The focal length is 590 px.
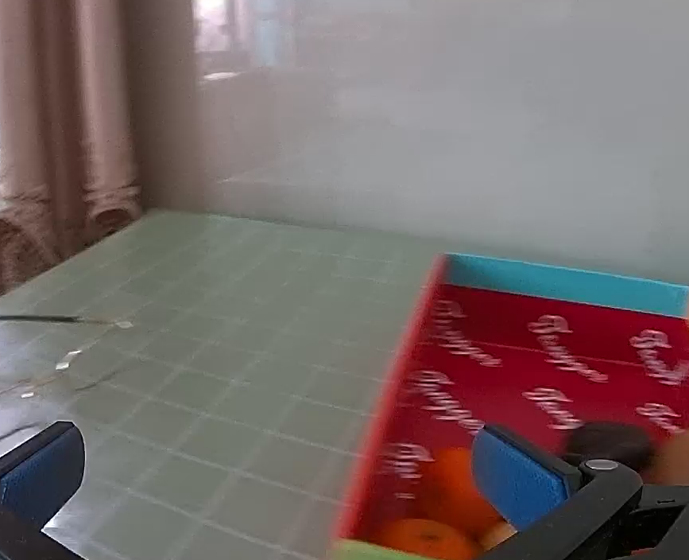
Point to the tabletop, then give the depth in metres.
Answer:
(216, 340), 0.374 metres

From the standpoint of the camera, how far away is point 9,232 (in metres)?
0.570

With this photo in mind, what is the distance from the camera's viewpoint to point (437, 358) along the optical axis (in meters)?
0.357

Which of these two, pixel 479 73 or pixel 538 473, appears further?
pixel 479 73

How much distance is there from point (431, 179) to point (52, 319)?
1.218 feet

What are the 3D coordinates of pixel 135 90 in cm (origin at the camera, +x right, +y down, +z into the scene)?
(-24.2, -22.5, 64.5)

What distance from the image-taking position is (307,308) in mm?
418

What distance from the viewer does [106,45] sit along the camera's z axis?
22.18 inches

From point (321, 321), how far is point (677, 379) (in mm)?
240

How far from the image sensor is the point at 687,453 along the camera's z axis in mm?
210

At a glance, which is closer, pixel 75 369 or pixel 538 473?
pixel 538 473

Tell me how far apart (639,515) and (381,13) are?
0.528m

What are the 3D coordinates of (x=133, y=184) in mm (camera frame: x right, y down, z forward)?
(-240, -110, 644)

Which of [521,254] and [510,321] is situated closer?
[510,321]

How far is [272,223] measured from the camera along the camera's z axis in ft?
1.934

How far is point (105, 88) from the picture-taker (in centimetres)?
58.0

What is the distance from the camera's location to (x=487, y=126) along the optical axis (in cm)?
53.1

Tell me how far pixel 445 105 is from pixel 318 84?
0.130 metres
